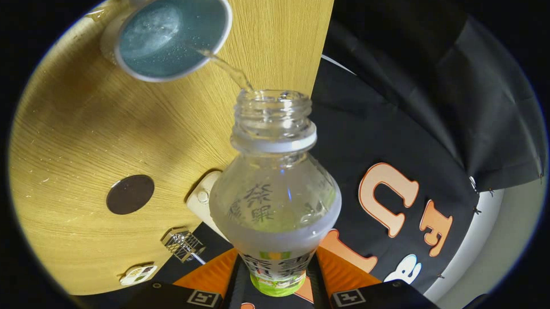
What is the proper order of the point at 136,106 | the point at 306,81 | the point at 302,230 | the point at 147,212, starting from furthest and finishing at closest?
the point at 306,81 → the point at 147,212 → the point at 136,106 → the point at 302,230

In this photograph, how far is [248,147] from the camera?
7.1 cm

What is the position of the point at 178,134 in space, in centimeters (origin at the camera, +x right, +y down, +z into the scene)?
(-16.8, -4.3, 29.4)

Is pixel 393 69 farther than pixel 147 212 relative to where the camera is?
Yes

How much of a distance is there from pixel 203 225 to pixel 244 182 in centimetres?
63.1

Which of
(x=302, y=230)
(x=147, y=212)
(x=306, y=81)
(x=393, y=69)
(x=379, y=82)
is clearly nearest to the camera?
(x=302, y=230)

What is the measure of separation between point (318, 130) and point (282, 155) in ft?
2.459

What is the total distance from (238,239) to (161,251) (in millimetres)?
686

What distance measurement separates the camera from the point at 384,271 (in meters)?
0.538

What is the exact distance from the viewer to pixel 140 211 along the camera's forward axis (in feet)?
1.024

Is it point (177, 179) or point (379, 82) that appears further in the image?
point (379, 82)

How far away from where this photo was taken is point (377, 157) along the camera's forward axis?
2.479 feet

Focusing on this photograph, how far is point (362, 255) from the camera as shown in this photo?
56.9cm

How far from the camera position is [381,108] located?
87.0 cm

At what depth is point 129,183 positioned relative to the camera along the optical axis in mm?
250

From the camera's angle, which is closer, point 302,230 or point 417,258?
point 302,230

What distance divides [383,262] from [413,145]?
2.266 ft

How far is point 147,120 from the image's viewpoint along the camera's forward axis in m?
0.219

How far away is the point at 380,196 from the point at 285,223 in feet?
2.533

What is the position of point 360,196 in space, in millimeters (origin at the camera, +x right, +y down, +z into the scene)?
(345, 190, 675)

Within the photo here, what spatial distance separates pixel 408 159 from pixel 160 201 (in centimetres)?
102.2

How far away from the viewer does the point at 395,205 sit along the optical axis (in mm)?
668

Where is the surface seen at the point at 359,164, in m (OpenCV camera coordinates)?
(0.356, 0.043, 0.734)
